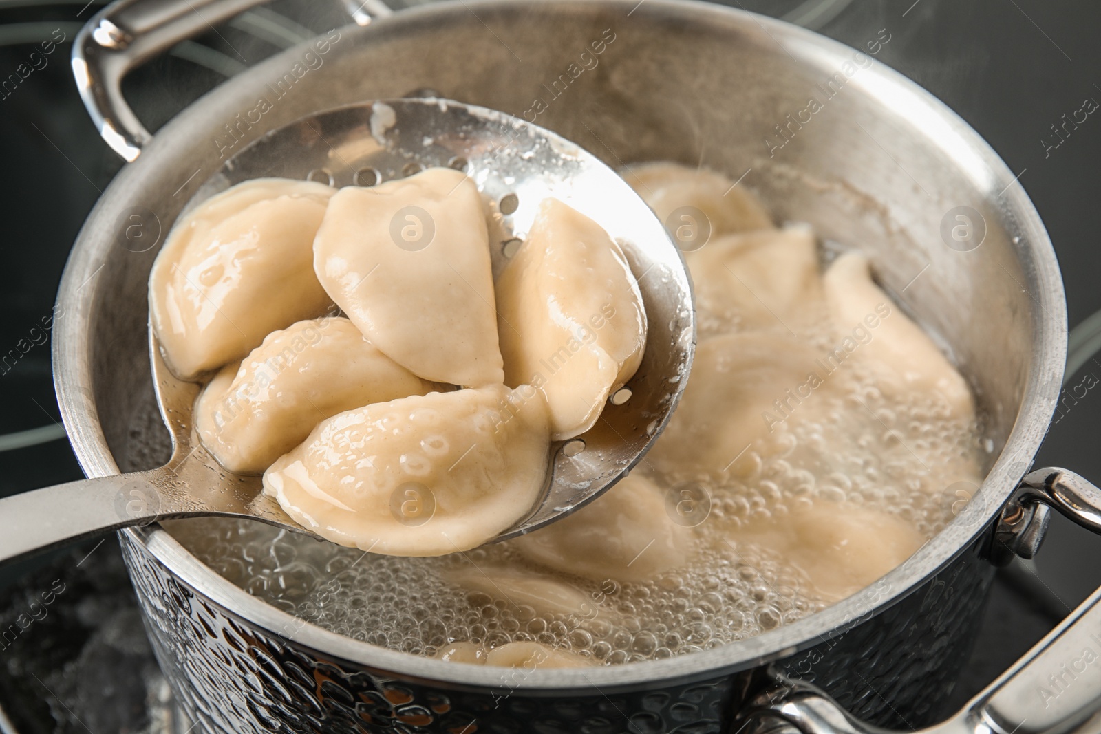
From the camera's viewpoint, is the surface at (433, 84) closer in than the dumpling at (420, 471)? no
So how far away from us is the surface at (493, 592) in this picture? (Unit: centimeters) 33.3 centimeters
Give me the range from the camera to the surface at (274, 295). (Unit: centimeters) 33.3 centimeters
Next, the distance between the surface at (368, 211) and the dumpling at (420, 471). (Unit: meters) 0.068 meters
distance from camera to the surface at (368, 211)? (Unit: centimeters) 33.2 centimeters
